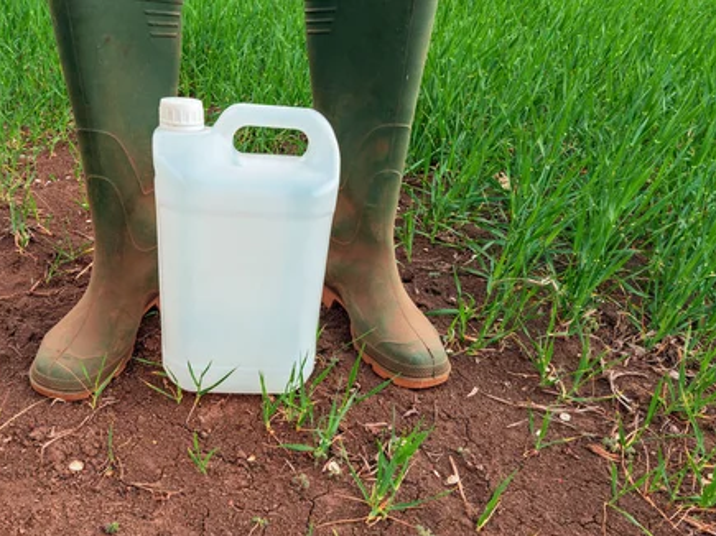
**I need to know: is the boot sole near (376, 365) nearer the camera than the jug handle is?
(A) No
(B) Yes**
(A)

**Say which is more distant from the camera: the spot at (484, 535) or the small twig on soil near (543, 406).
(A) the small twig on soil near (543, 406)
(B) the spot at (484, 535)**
(A)

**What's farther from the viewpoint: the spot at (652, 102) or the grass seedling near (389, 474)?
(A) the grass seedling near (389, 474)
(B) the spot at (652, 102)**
(B)

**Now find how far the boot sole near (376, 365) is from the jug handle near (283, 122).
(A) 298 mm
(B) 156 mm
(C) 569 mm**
(A)

